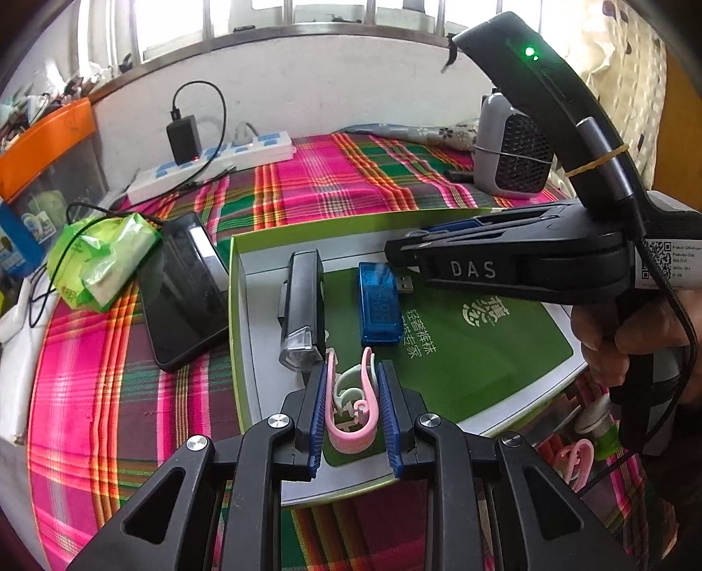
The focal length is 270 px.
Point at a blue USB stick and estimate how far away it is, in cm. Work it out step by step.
Location: (380, 309)
Endpoints: (359, 304), (398, 303)
Span in pixels = sqrt((398 - 359)^2 + (304 - 303)^2) = 39 px
Physical span: about 2.2 cm
Distance = focal length * physical span / span in pixels = 270 * 2.2 / 39 = 15.2 cm
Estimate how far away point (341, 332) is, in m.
0.152
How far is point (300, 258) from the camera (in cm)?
15.2
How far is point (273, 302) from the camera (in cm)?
16.3
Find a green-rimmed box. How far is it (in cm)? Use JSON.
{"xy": [246, 239], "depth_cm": 15.5}
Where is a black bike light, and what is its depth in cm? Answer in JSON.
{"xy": [303, 316], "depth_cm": 12.5}
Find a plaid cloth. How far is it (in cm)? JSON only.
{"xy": [333, 175], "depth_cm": 29.8}
